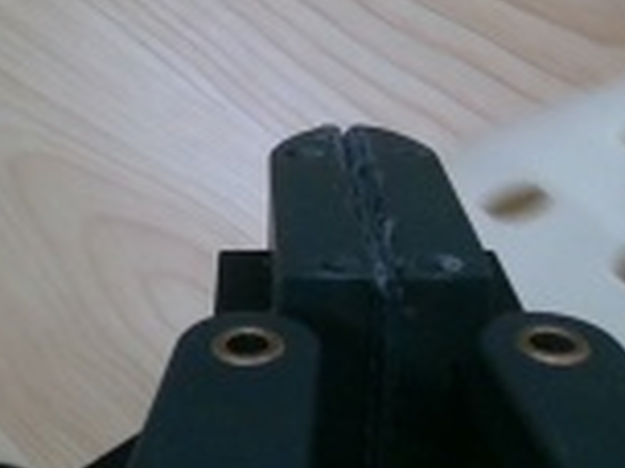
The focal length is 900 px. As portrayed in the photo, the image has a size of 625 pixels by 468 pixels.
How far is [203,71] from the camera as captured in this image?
0.233 metres

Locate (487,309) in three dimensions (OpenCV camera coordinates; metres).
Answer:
(0.016, 0.007, 0.082)

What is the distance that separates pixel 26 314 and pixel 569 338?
161 millimetres

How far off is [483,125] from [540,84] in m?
0.018

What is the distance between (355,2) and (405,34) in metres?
0.017

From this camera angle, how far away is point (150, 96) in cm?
23.1

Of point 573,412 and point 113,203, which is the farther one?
point 113,203

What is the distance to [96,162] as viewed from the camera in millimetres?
225

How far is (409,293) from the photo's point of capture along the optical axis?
0.263ft

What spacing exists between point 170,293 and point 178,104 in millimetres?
52

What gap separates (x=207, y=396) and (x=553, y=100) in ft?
0.554

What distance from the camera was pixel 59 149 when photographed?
0.748 ft

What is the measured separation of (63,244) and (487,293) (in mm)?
156

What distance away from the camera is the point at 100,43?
0.789 feet

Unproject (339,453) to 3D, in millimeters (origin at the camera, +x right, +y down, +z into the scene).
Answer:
(2, 20, 83)

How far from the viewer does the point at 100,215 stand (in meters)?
0.219

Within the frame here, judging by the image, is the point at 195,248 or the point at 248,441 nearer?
the point at 248,441

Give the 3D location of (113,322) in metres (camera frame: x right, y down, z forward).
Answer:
(-0.046, 0.020, 0.207)

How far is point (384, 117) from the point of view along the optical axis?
220mm

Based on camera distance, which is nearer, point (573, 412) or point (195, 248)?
point (573, 412)

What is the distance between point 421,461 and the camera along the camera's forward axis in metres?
0.083
